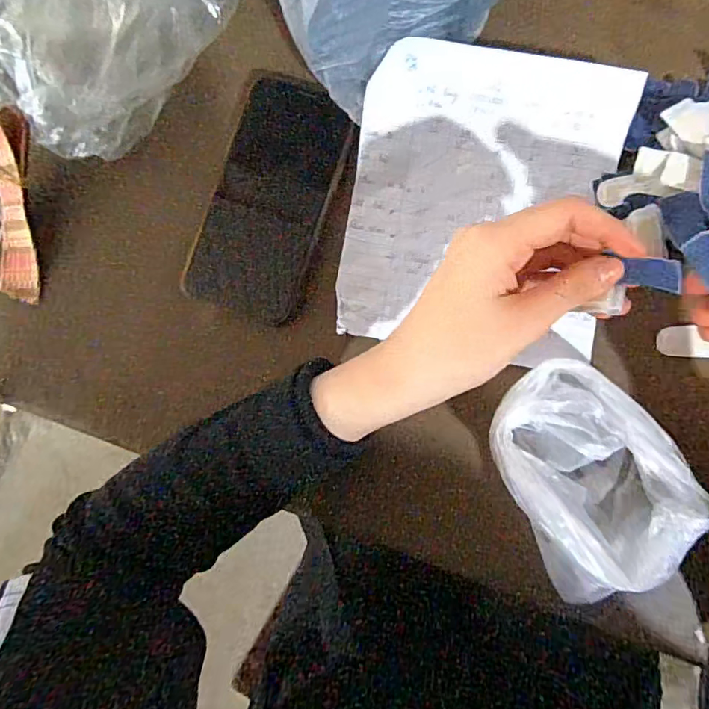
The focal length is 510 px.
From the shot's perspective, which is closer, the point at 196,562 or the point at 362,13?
the point at 362,13

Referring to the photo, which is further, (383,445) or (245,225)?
(383,445)

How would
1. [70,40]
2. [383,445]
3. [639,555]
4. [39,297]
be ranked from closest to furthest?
[639,555]
[70,40]
[39,297]
[383,445]

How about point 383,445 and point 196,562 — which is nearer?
point 196,562

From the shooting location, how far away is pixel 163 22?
0.307 meters

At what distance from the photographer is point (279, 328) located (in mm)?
394

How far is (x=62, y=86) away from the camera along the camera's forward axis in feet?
1.032

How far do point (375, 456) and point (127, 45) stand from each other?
1.099ft

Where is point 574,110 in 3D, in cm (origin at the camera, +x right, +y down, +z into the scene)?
(14.3, -15.8, 29.7)

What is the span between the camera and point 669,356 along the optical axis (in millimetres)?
309

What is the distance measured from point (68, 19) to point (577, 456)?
1.295ft

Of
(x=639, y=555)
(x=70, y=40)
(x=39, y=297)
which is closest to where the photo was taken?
(x=639, y=555)

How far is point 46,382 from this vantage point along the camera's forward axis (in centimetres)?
37.4

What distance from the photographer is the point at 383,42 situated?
285 millimetres

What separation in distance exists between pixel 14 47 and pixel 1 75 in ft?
0.087

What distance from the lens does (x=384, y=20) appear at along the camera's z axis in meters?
0.276

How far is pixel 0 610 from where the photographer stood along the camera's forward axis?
0.962ft

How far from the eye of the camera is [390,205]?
33.4 cm

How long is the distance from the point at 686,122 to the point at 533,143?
0.298 ft

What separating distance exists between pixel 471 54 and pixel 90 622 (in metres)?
0.383

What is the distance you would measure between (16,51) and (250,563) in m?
0.928

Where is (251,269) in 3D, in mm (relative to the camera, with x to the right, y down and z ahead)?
(-73, -65, 378)

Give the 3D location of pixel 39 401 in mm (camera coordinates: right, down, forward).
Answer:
(-206, 26, 374)
